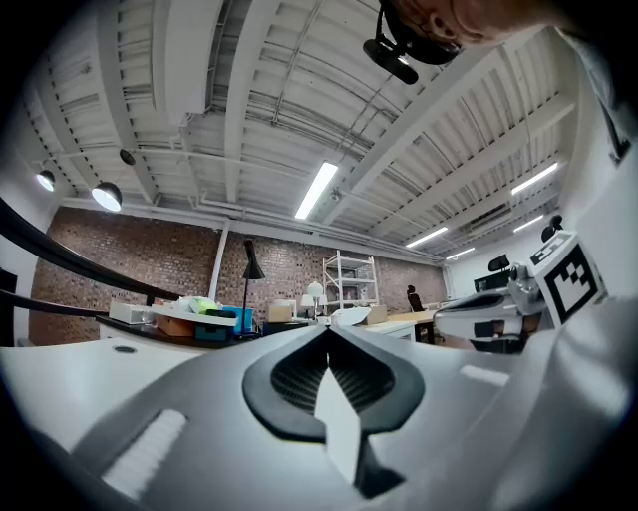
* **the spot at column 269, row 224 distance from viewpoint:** 308 centimetres
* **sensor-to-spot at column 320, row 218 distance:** 321 centimetres
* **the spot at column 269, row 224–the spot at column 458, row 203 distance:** 443 centimetres
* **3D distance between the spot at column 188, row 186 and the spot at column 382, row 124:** 314 centimetres
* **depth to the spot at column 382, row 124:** 155 centimetres
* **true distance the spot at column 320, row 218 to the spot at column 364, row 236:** 117 centimetres
